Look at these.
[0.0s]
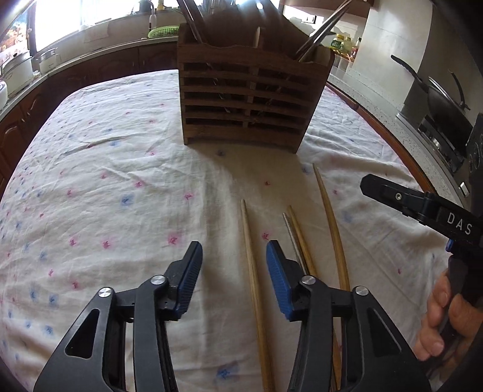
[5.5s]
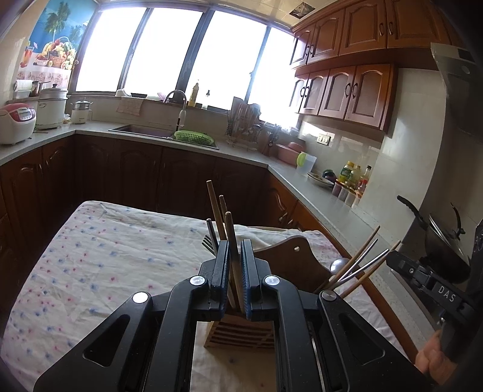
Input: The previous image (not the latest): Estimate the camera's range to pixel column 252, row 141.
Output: 21.9 cm
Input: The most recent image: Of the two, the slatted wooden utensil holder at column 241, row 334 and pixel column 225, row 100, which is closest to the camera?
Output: the slatted wooden utensil holder at column 241, row 334
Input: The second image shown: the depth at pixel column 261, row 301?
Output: 6.9 cm
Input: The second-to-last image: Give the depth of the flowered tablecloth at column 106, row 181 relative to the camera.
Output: 15.8 cm
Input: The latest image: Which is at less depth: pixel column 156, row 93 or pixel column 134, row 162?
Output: pixel column 134, row 162
